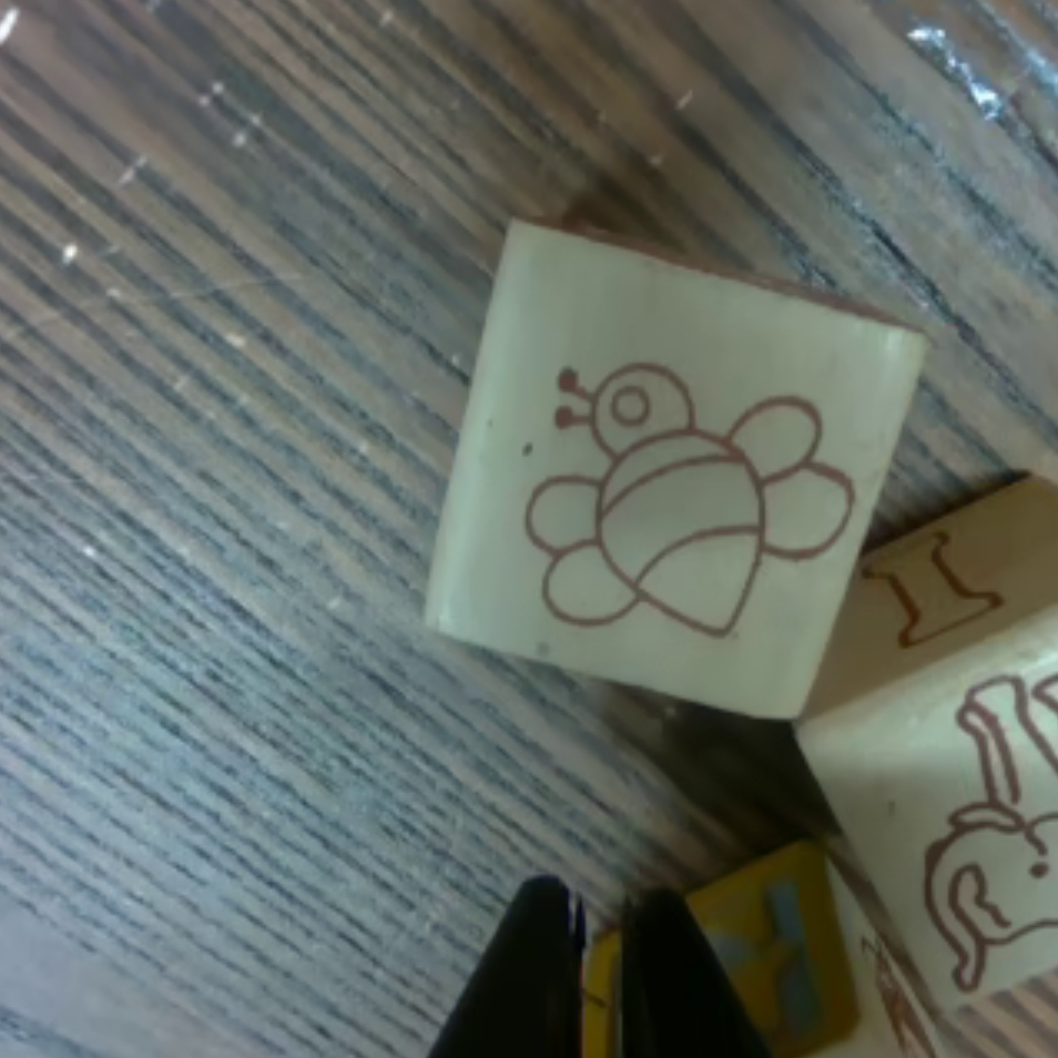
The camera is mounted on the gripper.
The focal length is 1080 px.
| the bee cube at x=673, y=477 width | 3 cm. |
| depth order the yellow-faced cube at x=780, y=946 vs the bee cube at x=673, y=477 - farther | The yellow-faced cube. |
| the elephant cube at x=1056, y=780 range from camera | 8 cm. |
